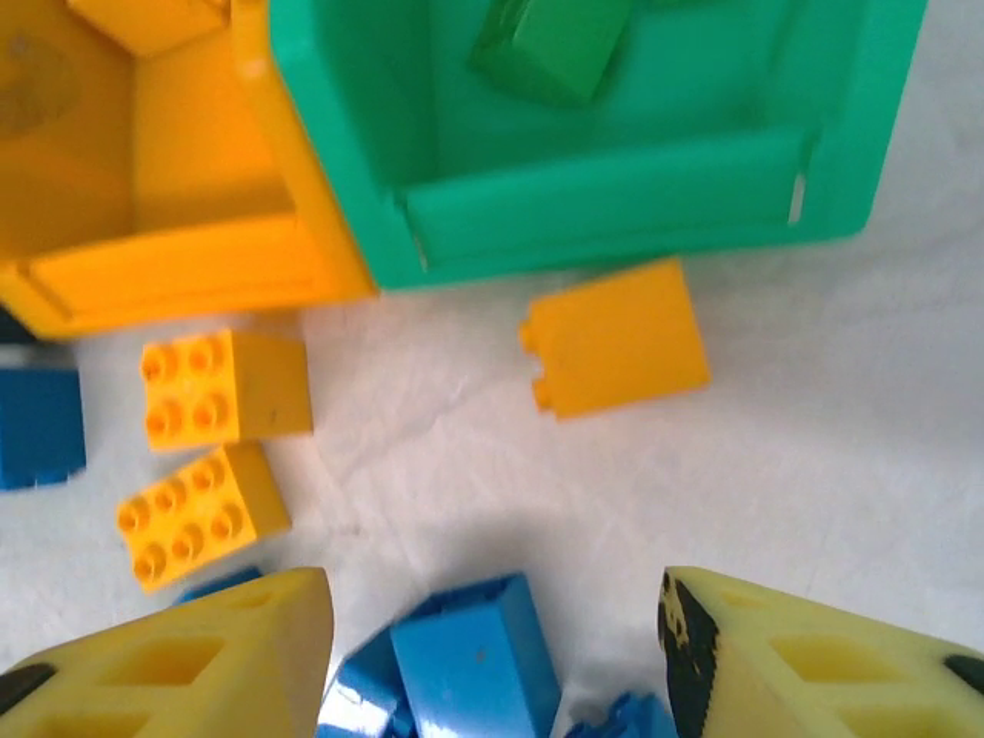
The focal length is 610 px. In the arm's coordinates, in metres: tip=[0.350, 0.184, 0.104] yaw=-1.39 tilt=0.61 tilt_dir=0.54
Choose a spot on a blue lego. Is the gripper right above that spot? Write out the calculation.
Blue lego: pixel (42, 437)
Spot straight below the gripper: (566, 520)
Error right in the image: about -0.185 m
Error up in the image: about 0.027 m
Image right, in the arm's axes = (cos(yaw), sin(yaw)) = (cos(-1.39), sin(-1.39)) = (0.180, -0.984)
Image up, in the arm's axes = (-sin(yaw), cos(yaw)) = (0.984, 0.180)
Move = error right * image right + error up * image up = -0.185 * (0.180, -0.984) + 0.027 * (0.984, 0.180) = (-0.007, 0.187) m
Goal = tip + move = (0.350, 0.184) + (-0.007, 0.187) = (0.343, 0.371) m
Distance to move = sqrt((-0.007)^2 + 0.187^2) = 0.187 m
Lined up (within 0.02 m)? 0.187 >= 0.02, so no
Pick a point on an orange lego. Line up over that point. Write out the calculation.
Orange lego: pixel (617, 339)
Spot straight below the gripper: (566, 520)
Error right in the image: about 0.018 m
Error up in the image: about 0.049 m
Image right, in the arm's axes = (cos(yaw), sin(yaw)) = (cos(-1.39), sin(-1.39)) = (0.180, -0.984)
Image up, in the arm's axes = (-sin(yaw), cos(yaw)) = (0.984, 0.180)
Move = error right * image right + error up * image up = 0.018 * (0.180, -0.984) + 0.049 * (0.984, 0.180) = (0.051, -0.009) m
Goal = tip + move = (0.350, 0.184) + (0.051, -0.009) = (0.401, 0.175) m
Distance to move = sqrt(0.051^2 + (-0.009)^2) = 0.052 m
Lined up before the move (within 0.02 m)? 0.052 >= 0.02, so no
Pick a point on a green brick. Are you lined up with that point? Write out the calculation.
Green brick: pixel (541, 49)
Spot straight below the gripper: (566, 520)
Error right in the image: about 0.001 m
Error up in the image: about 0.129 m
Image right, in the arm's axes = (cos(yaw), sin(yaw)) = (cos(-1.39), sin(-1.39)) = (0.180, -0.984)
Image up, in the arm's axes = (-sin(yaw), cos(yaw)) = (0.984, 0.180)
Move = error right * image right + error up * image up = 0.001 * (0.180, -0.984) + 0.129 * (0.984, 0.180) = (0.127, 0.022) m
Goal = tip + move = (0.350, 0.184) + (0.127, 0.022) = (0.477, 0.206) m
Distance to move = sqrt(0.127^2 + 0.022^2) = 0.129 m
Lined up (within 0.02 m)? 0.129 >= 0.02, so no
